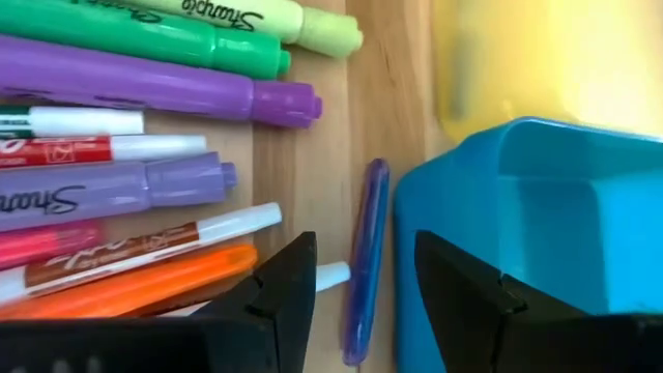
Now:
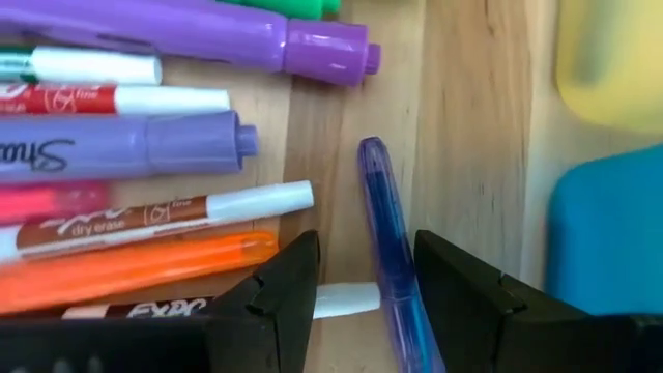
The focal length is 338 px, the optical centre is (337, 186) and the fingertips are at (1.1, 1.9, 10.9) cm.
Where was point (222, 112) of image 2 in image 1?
[207, 153]
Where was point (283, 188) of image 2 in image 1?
[257, 209]
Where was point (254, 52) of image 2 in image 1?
[228, 106]
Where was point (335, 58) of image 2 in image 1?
[291, 109]
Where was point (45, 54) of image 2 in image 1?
[42, 113]
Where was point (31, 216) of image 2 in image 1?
[32, 257]
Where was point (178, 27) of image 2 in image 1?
[166, 90]
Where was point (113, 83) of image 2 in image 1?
[105, 135]
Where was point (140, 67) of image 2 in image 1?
[131, 121]
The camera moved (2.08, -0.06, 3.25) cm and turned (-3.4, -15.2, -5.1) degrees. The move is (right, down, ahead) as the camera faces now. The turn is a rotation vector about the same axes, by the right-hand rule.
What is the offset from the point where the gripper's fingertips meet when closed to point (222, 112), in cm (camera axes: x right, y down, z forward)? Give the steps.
Same point in image 1: (207, 153)
Lens distortion: small
Without the rotation = (207, 153) rotated by (3.4, 15.2, 5.1) degrees = (306, 128)
Disparity in x = 306 - 222 = 84 px
Pixels from centre = 306 - 337 = -31 px
Depth = (focal length * move right - pixels from centre * move ahead) / disparity = (338 * 2.08 - (-31) * 3.25) / 84 = (703.04 - (-100.75)) / 84 = 803.79 / 84 = 9.6 cm
Right of the camera = (x - centre x) * depth / focal length = (222 - 337) * 9.6 / 338 = -3.3 cm
Down from the camera = (y - centre y) * depth / focal length = (112 - 186) * 9.6 / 338 = -2.1 cm
From the fingertips = (right, down, depth) - fingertips = (-3.3, -2.1, 9.6) - (1.1, 1.9, 10.9) = (-4.4, -4.0, -1.3) cm
Would closing now pinch that exact spot? no
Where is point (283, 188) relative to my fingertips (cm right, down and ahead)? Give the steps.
Same point in image 1: (257, 209)
Lens distortion: small
Without the rotation = (257, 209) rotated by (3.4, 15.2, 5.1) degrees = (347, 185)
Disparity in x = 347 - 283 = 64 px
Pixels from centre = 347 - 337 = 10 px
Depth = (focal length * move right - pixels from centre * move ahead) / disparity = (338 * 2.08 - 10 * 3.25) / 64 = (703.04 - 32.5) / 64 = 670.54 / 64 = 10.5 cm
Right of the camera = (x - centre x) * depth / focal length = (283 - 337) * 10.5 / 338 = -1.7 cm
Down from the camera = (y - centre y) * depth / focal length = (188 - 186) * 10.5 / 338 = 0.1 cm
From the fingertips = (right, down, depth) - fingertips = (-1.7, 0.1, 10.5) - (1.1, 1.9, 10.9) = (-2.8, -1.8, -0.4) cm
Would closing now pinch that exact spot? no
